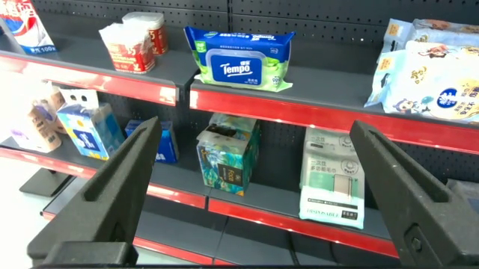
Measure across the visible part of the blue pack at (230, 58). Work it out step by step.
Real span ~ 17.6 cm
Opposite edges: (194, 57), (288, 62)
Apparent span = sqrt((288 - 194)**2 + (62 - 57)**2) = 94 px
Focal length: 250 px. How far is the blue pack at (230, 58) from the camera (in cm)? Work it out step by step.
Distance = focal length * real span / apparent span = 250 * 17.6 / 94 = 46.8 cm
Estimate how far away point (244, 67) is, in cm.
44.6
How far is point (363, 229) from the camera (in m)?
0.691
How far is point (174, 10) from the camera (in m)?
0.681
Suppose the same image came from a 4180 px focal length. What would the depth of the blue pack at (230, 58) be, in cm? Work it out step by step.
Distance = focal length * real span / apparent span = 4180 * 17.6 / 94 = 782.6 cm
